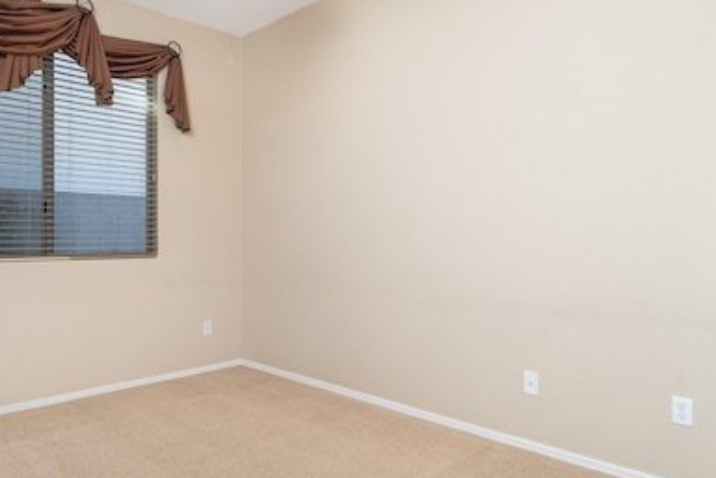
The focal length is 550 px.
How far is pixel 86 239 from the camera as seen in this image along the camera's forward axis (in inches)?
140

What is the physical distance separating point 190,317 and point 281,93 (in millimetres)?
1887

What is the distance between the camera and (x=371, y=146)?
3614 mm

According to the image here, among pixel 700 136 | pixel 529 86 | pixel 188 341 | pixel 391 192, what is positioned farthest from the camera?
pixel 188 341

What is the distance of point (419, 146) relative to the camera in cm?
337

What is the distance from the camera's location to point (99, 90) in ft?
11.2

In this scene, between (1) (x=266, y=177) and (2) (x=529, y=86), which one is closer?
(2) (x=529, y=86)

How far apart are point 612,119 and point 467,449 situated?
1742 millimetres

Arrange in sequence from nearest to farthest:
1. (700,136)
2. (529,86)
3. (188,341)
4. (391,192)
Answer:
(700,136) < (529,86) < (391,192) < (188,341)

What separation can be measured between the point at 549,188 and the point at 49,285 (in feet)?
9.92

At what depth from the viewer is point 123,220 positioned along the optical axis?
3786 millimetres

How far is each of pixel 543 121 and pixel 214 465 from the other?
233 centimetres

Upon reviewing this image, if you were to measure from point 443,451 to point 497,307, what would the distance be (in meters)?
0.78

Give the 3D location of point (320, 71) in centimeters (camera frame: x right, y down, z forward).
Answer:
(-28, -122, 388)

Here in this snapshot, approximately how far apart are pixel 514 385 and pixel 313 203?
1.77 meters

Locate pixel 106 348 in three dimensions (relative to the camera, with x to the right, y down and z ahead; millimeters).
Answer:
(-1754, 763, 3632)

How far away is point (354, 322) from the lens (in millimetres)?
3758

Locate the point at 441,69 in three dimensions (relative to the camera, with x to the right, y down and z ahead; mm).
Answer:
(469, -999, 3242)

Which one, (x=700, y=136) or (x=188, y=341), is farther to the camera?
(x=188, y=341)

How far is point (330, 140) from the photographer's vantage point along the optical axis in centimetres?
385

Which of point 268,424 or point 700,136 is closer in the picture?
point 700,136

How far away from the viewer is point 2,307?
310 centimetres

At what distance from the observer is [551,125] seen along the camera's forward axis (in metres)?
2.86
